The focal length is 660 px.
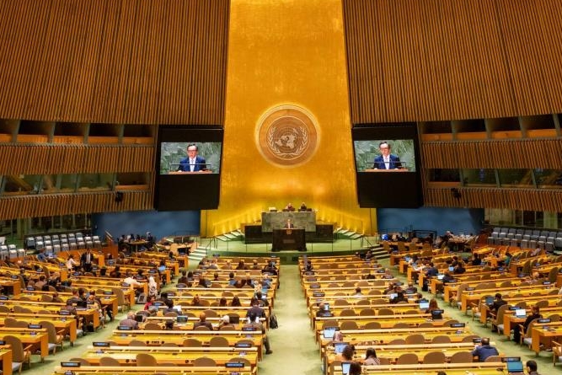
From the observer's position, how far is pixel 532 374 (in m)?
8.46

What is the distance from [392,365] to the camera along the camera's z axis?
30.2 ft

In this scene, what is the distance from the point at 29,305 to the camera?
14.6 metres

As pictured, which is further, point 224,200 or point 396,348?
point 224,200

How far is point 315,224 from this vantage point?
28087mm

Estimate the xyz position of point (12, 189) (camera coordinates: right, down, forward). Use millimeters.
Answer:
(-10016, 62, 24669)

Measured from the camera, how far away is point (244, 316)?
13.6 meters

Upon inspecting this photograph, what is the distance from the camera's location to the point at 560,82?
22506 mm

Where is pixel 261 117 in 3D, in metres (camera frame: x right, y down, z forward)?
(-0.90, -3.24, 30.45)

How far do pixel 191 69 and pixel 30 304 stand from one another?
13396 mm

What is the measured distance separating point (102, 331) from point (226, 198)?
15922mm

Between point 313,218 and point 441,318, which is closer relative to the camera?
point 441,318

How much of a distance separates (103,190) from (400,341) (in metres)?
19.1

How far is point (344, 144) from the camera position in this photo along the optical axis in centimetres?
3065

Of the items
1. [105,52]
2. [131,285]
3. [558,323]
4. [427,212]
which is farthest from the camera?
[427,212]

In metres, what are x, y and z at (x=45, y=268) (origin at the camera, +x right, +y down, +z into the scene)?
(-7.07, 2.43, 19.91)

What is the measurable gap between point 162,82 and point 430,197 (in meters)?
11.8

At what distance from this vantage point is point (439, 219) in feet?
97.9

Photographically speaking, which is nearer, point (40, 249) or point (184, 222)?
point (40, 249)

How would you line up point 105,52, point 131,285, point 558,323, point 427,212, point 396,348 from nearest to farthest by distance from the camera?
1. point 396,348
2. point 558,323
3. point 131,285
4. point 105,52
5. point 427,212

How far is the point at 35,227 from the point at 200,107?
28.3ft

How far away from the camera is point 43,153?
79.4ft

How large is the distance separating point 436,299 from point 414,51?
35.6 feet
